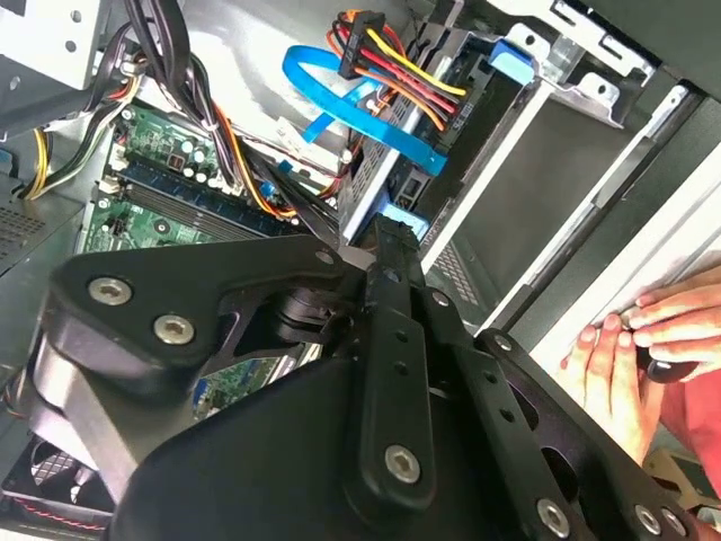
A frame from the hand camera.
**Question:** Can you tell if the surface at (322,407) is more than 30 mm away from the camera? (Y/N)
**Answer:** Y.

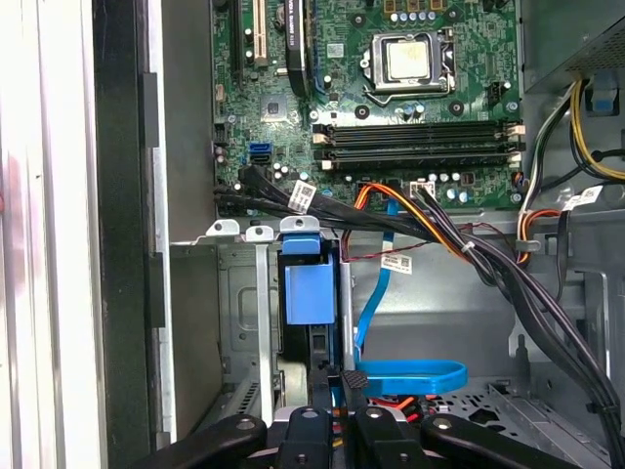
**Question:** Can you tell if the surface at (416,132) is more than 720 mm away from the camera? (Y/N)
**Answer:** N.

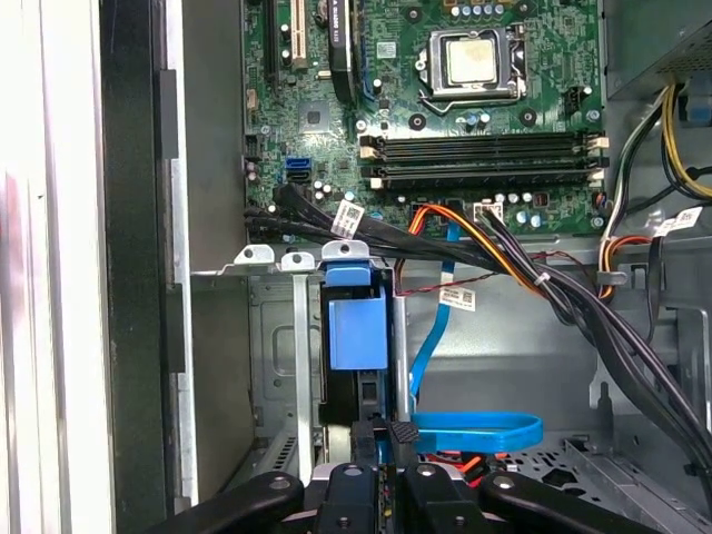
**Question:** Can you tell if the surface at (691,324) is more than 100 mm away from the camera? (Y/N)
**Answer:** Y.

